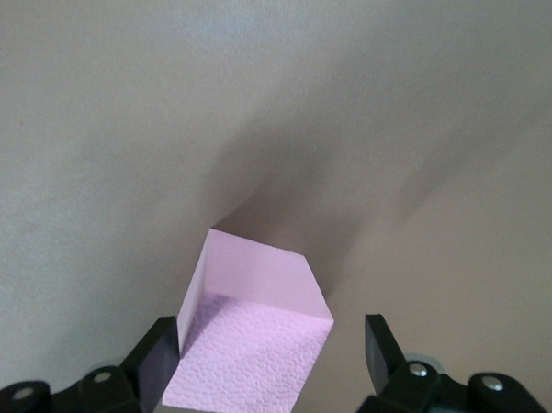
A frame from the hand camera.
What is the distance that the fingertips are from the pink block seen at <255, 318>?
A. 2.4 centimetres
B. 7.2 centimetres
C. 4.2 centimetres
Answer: A
